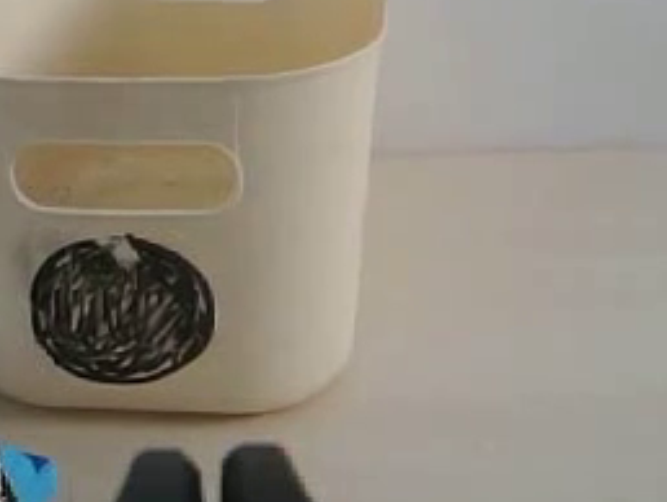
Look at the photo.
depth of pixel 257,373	18.8 in.
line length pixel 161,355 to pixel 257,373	1.4 in.
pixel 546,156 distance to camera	27.7 in.
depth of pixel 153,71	25.7 in.
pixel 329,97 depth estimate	16.6 in.
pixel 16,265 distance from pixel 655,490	9.3 in.
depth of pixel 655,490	18.1 in.
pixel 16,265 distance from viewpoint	17.8 in.
